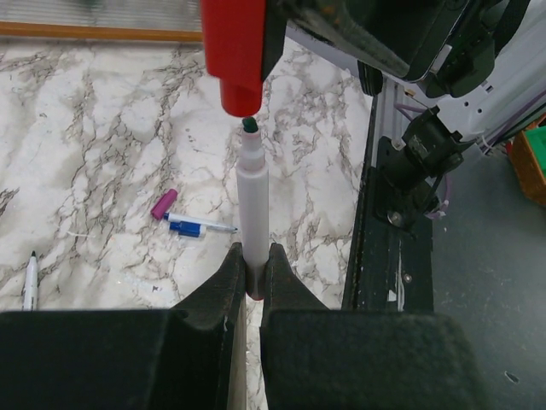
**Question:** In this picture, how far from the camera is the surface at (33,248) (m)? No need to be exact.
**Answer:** 0.31 metres

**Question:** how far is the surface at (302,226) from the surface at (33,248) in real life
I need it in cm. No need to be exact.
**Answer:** 30 centimetres

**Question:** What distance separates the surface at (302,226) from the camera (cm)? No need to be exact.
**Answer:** 45 centimetres

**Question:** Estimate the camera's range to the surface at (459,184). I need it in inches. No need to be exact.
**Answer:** 26 inches

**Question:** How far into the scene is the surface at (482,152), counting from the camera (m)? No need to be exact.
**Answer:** 0.75 metres

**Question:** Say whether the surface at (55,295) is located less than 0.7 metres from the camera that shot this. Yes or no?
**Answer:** yes

